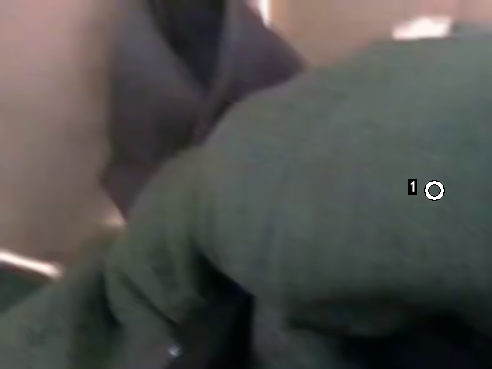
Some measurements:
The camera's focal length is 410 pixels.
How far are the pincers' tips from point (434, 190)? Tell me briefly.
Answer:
It's 0.052m.
